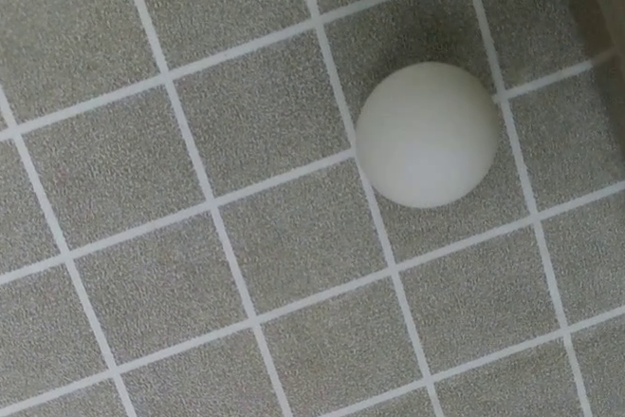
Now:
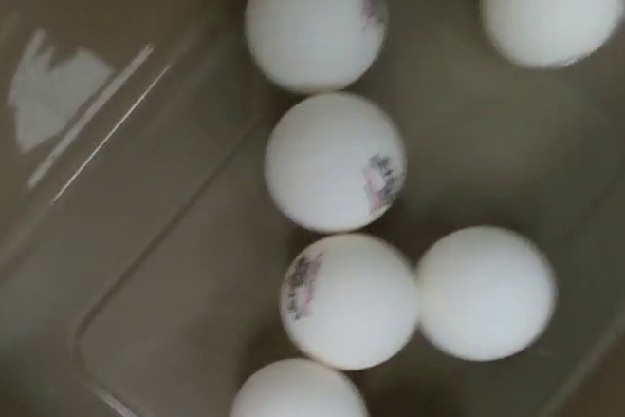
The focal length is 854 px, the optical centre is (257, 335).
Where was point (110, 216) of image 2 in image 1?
out of view
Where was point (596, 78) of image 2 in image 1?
out of view
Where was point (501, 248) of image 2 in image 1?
out of view
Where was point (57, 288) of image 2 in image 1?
out of view
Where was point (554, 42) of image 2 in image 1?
out of view
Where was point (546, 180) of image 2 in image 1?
out of view
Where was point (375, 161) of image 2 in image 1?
out of view
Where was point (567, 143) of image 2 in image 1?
out of view
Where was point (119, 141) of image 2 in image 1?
out of view
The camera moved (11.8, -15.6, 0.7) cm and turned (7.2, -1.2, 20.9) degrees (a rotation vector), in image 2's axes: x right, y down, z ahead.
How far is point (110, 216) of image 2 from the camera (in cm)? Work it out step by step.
In image 1: out of view, so can't triangulate
Depth by eye ≈ 26.1 cm
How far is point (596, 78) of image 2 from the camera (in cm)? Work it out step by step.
In image 1: out of view, so can't triangulate
Depth by eye ≈ 27.8 cm
